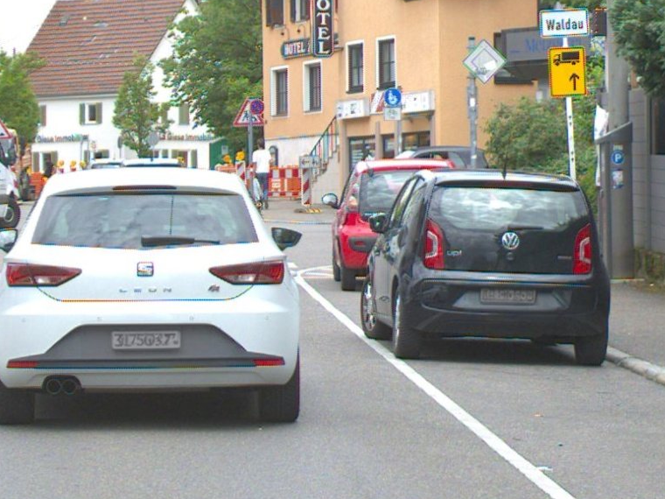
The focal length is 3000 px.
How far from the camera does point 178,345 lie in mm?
15923

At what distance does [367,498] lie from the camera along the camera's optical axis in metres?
13.5

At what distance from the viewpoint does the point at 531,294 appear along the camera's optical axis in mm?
22438

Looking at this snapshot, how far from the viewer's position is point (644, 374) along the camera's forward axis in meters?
22.2

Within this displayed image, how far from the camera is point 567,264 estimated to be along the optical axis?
22.4m

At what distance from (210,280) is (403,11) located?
6411cm

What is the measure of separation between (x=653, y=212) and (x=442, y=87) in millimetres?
44094

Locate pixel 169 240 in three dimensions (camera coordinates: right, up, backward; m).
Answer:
(-0.86, 0.05, -15.84)

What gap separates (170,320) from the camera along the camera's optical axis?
51.7 ft

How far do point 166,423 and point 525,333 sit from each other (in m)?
5.76

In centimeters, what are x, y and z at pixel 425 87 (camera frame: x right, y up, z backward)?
(210, 366, -6785)

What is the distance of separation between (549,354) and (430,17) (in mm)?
54336

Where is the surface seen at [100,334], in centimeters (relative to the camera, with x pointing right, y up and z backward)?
(-122, -45, -1577)

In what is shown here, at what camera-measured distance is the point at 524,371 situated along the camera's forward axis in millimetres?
21947

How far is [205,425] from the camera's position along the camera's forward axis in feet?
55.9

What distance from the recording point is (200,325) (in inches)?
622
